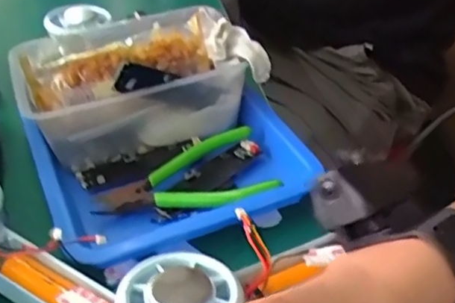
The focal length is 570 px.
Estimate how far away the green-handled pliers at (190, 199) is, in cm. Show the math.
Opposite edges: (95, 212), (282, 184)
Actual size across the line of sight ~ 12.9 cm
Size in pixels = sqrt((282 - 95)**2 + (212 - 184)**2) = 189 px
Depth = focal length * actual size / size in pixels = 570 * 12.9 / 189 = 38.9 cm
